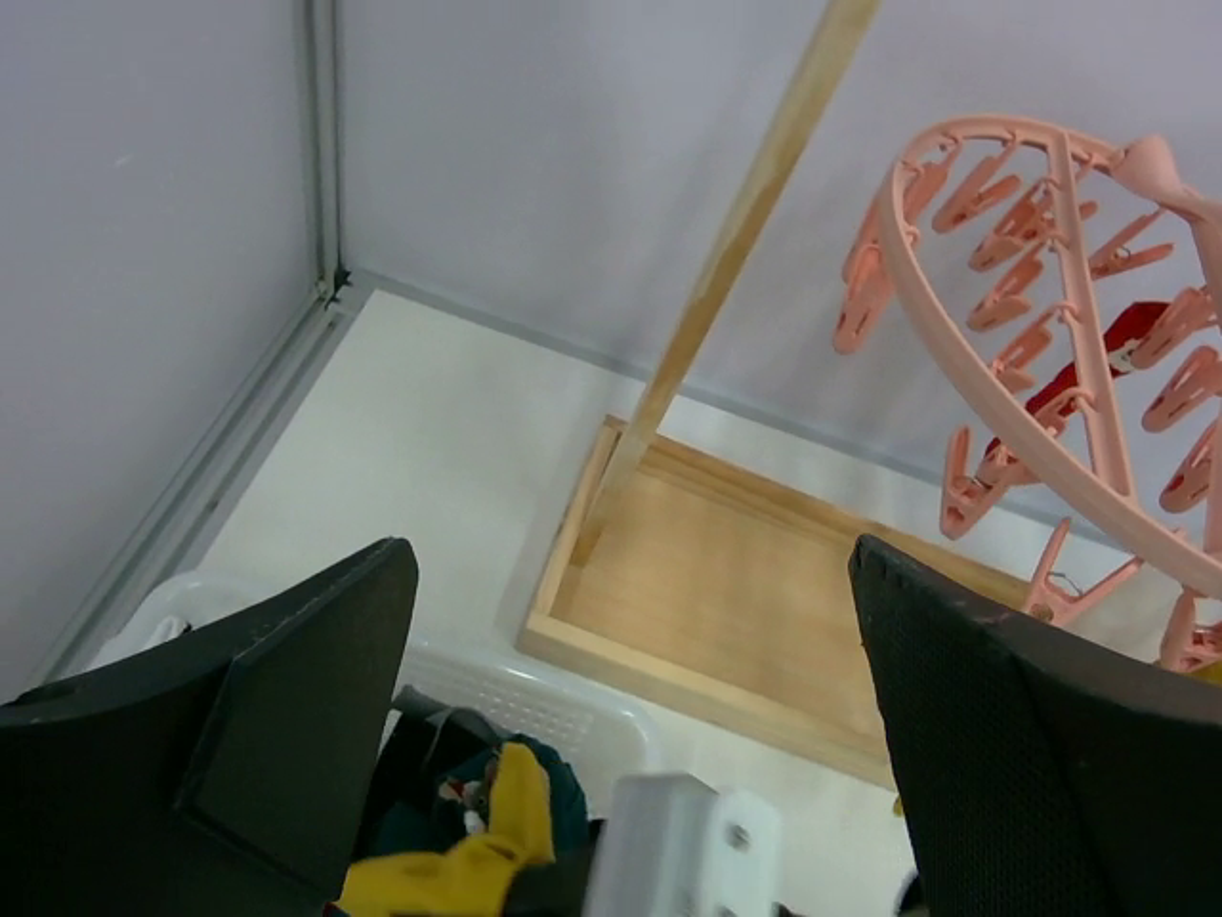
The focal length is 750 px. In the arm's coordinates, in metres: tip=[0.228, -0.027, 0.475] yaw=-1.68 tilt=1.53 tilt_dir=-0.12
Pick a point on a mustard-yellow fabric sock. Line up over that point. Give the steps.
Mustard-yellow fabric sock: pixel (464, 879)
Spot straight below the gripper: (436, 890)
Error right in the image ≈ -0.007 m, after correcting for the viewing angle (in raw pixels, the point is right of the landing spot)
Error up in the image ≈ -0.031 m
Image right, in the arm's axes = (cos(yaw), sin(yaw)) = (cos(-1.68), sin(-1.68)) = (-0.109, -0.994)
Image up, in the arm's axes = (-sin(yaw), cos(yaw)) = (0.994, -0.109)
Move = error right * image right + error up * image up = -0.007 * (-0.109, -0.994) + (-0.031) * (0.994, -0.109) = (-0.030, 0.010) m
Goal = tip + move = (0.228, -0.027) + (-0.030, 0.010) = (0.198, -0.017) m
Length of the move = sqrt((-0.030)^2 + 0.010^2) = 0.032 m
Lined up already (within 0.02 m)? 0.032 >= 0.02, so no
